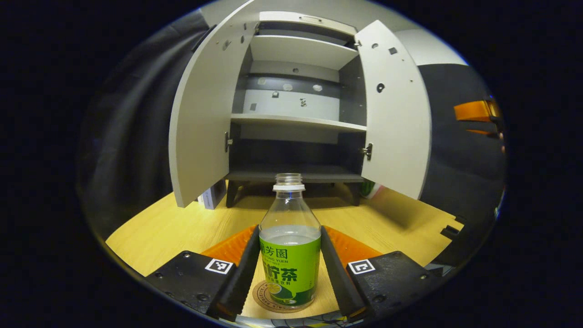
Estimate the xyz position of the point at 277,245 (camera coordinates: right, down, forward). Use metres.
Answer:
(-0.010, 0.067, 0.093)

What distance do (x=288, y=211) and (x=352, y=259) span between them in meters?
0.06

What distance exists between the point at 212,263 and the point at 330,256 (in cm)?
7.8

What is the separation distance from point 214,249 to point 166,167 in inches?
21.91

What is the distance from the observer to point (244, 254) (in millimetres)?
78

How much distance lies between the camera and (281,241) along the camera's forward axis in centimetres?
9.4

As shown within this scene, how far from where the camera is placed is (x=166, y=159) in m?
0.41

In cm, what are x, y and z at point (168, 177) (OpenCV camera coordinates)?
(-48.8, 4.8, 42.5)

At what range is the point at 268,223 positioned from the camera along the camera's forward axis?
0.11 meters

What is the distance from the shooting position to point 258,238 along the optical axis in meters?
0.11

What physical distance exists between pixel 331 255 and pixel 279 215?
0.175 feet

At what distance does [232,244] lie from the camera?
0.286ft

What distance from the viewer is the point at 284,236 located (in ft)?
0.32

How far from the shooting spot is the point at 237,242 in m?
0.09

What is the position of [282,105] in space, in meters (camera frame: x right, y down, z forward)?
(-0.027, -0.209, 0.404)

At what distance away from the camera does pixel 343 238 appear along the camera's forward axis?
0.324 ft
